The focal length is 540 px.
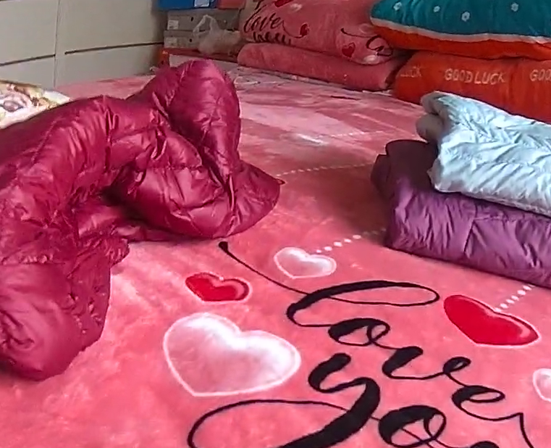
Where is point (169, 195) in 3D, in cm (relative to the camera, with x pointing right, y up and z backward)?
(-9.3, 2.7, -46.5)

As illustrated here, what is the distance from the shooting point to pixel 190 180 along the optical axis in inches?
18.84

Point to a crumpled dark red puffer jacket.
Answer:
(63, 214)

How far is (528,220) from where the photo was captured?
21.08 inches

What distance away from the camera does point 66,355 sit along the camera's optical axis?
305 mm

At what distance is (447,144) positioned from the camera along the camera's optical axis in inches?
21.62

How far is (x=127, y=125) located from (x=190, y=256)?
14.3cm

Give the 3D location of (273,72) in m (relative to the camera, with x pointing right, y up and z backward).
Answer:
(-0.025, 0.542, -1.882)

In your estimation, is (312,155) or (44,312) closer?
(44,312)

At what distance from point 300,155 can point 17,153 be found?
1.833 feet

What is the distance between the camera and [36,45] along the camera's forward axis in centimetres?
221.0

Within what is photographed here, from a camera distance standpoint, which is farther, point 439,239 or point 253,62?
point 253,62

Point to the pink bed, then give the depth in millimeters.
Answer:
(27, 431), 274 millimeters

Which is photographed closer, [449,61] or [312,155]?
[312,155]

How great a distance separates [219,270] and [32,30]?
2.219m

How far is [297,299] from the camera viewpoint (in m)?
0.452

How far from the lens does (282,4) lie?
1.851 meters

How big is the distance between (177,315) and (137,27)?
252.8 centimetres

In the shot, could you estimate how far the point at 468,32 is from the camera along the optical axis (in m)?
1.324
